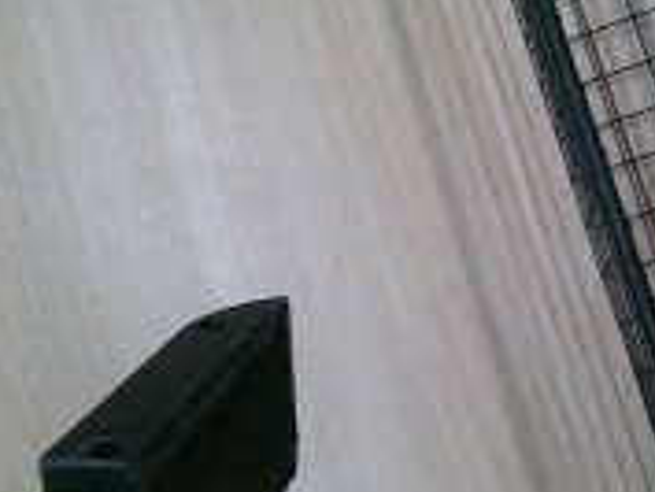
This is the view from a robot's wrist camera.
the point at (x=619, y=371) distance from lens (cm) = 20.1
greater camera distance (the point at (x=201, y=471), the point at (x=464, y=9)) = point at (x=464, y=9)
the point at (x=179, y=286) depth (cm) = 23.8
camera range to the point at (x=338, y=179) (cm) = 23.0
the point at (x=12, y=149) camera range (cm) = 25.8
the point at (x=79, y=5) depth value (cm) = 25.9
